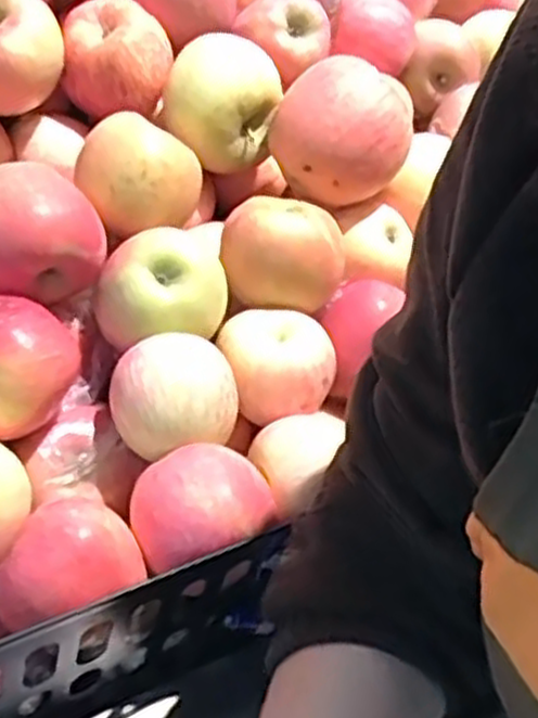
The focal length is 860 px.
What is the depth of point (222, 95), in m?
0.545
